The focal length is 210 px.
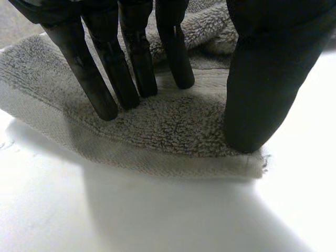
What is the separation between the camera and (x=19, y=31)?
1.896 ft

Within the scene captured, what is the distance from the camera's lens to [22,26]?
0.575 m
